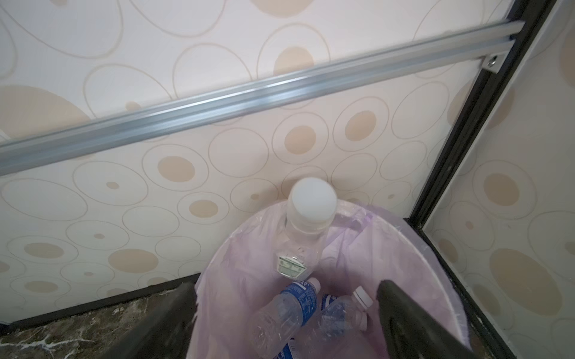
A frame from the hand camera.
Estimate the distance that separates pixel (309,136) and pixel (487,336). Report lengths in cm. Tell me briefly.
Pixel (487,336) lies at a distance from pixel (309,136) of about 51.4 cm.
What depth would a depth sensor at the camera report for pixel (309,136), in cm? Tell me briefly.
From the viewpoint of this photo, pixel (309,136) is 36.1 cm away.
State how much farther from the camera pixel (496,318) is than pixel (135,132). Report lengths in cm. Tell me briefly.
The extra depth of pixel (496,318) over pixel (135,132) is 16.4 cm.
hey which is further back, pixel (187,90) or pixel (487,336)
Tell me briefly.
Of pixel (187,90) and pixel (487,336), the one farther from the camera is pixel (487,336).
Given pixel (508,30) and pixel (178,242), return the one farther from the camera. Tell me briefly.
Of pixel (508,30) and pixel (178,242), the one with the larger depth is pixel (178,242).
